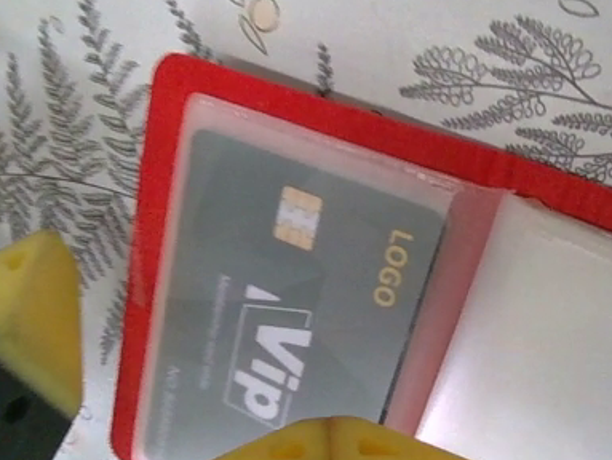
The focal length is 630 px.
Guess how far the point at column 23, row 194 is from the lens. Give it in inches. 7.4 inches
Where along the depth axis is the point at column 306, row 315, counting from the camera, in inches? 4.9 inches
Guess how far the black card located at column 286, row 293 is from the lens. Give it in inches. 4.9 inches
